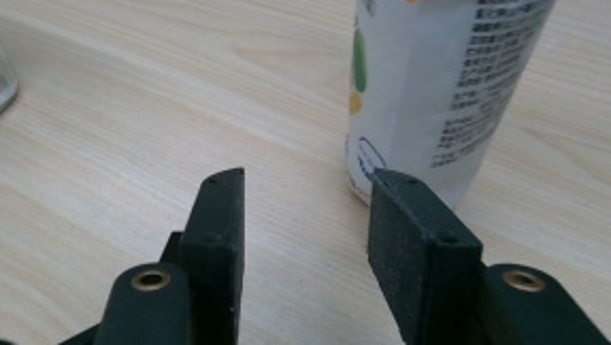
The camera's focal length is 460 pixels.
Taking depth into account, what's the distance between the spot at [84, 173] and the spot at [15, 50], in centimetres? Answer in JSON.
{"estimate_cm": 11.3}
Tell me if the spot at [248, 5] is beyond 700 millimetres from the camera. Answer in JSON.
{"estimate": false}
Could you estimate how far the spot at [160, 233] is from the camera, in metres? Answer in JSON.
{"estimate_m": 0.181}
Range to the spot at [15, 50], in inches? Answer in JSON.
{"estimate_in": 10.0}
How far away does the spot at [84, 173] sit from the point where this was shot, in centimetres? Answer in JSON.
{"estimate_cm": 19.8}
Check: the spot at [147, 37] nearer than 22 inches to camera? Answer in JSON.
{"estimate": true}
